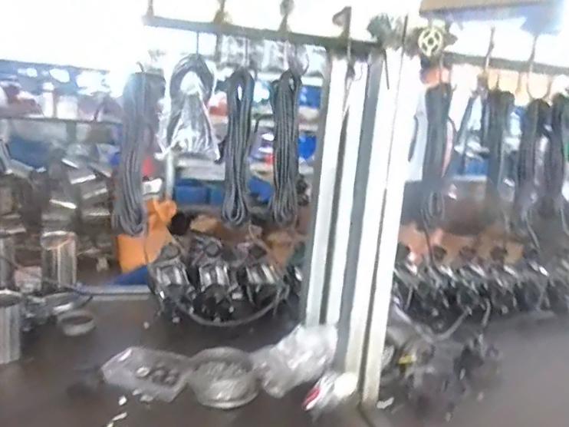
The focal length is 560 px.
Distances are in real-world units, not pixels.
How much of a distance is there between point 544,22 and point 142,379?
3.612ft

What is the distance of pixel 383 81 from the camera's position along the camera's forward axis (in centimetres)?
101.8

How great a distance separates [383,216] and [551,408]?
0.602 meters

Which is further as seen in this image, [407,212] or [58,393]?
[407,212]

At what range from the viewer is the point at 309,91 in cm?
132.0

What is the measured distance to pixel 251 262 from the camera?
65.91 inches

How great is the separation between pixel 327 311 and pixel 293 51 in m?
0.605

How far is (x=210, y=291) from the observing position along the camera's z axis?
58.59 inches

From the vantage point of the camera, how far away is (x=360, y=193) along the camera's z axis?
1127mm

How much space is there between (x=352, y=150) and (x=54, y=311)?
2.726ft

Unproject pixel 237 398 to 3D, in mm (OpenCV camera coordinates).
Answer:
(-95, 371, 1137)

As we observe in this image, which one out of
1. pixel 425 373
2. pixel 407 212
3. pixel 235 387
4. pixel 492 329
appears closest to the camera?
pixel 235 387

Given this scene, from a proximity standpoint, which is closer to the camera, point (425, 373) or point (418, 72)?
point (418, 72)

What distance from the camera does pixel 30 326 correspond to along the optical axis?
1.299 metres

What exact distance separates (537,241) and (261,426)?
3.964ft

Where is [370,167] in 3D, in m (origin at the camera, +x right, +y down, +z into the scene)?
(0.166, -0.088, 1.088)

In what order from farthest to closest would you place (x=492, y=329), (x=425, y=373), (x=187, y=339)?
(x=492, y=329) → (x=187, y=339) → (x=425, y=373)

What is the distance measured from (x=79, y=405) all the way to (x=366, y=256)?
627 millimetres

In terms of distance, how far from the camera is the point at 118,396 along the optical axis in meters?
1.118

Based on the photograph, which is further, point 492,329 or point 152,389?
point 492,329

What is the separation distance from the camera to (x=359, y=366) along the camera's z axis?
44.70 inches

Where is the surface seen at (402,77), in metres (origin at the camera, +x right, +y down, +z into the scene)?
(0.217, -0.249, 1.032)

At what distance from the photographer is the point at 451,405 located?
3.878 feet
